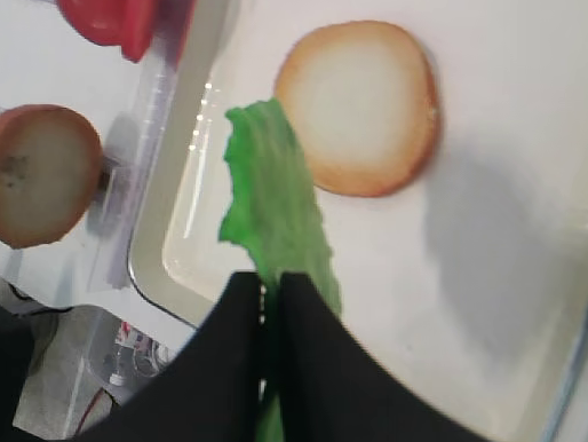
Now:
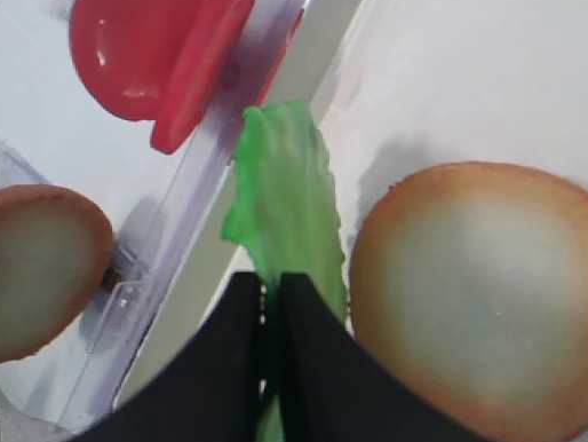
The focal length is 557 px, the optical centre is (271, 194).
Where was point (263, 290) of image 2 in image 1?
on the gripper
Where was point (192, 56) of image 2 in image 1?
out of view
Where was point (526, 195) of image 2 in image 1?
[365, 35]
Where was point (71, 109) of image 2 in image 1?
[44, 64]
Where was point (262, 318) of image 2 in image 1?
on the gripper
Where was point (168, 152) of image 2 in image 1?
[135, 61]
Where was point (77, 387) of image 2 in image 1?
[93, 268]
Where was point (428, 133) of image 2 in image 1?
[307, 18]
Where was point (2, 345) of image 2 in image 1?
[37, 227]
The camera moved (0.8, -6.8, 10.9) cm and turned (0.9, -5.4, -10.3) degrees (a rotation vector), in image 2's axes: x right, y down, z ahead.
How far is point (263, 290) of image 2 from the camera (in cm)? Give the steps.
Same point in image 1: it moves with the camera, so can't triangulate
Depth ≈ 11.7 cm
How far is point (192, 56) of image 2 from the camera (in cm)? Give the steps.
Same point in image 1: out of view, so can't triangulate
Depth ≈ 20.4 cm
